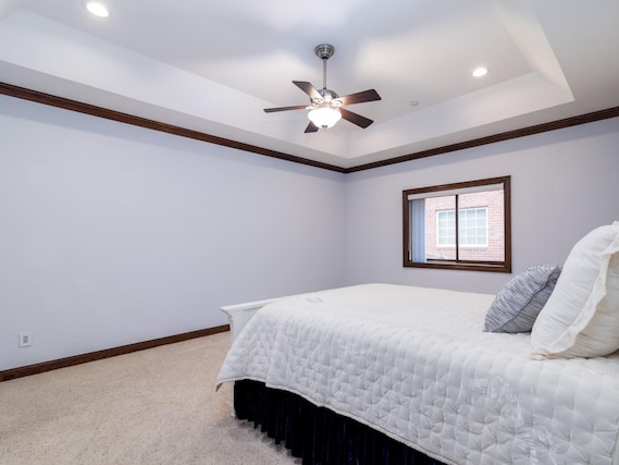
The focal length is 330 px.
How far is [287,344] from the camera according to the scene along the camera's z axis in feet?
6.02

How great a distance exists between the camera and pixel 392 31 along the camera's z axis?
261cm

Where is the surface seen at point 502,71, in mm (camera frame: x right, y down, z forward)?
(1885, -1573, 3139)

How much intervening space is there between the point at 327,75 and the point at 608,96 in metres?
2.57

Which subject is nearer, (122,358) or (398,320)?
(398,320)

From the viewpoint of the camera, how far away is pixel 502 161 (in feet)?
12.7

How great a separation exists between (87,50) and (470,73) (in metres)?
3.46

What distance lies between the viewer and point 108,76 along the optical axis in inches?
116

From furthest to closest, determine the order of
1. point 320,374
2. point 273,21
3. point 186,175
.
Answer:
point 186,175 → point 273,21 → point 320,374

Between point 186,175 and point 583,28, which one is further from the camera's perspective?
point 186,175

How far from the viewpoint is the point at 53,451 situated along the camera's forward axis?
1844 mm

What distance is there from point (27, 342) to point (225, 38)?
308 cm

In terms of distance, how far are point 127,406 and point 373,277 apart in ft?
12.3

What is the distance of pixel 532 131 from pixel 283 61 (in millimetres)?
2845

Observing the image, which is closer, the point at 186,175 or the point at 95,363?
the point at 95,363

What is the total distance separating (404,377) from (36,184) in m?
3.42

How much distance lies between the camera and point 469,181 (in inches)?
163

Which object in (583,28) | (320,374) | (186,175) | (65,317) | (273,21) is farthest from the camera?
(186,175)

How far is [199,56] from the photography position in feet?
10.0

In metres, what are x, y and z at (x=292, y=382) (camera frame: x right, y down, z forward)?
(-0.09, 0.79, 1.75)

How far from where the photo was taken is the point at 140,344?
3.50 metres

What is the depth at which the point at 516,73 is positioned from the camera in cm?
317

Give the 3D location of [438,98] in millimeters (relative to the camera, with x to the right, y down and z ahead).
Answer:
(1518, -1563, 3787)
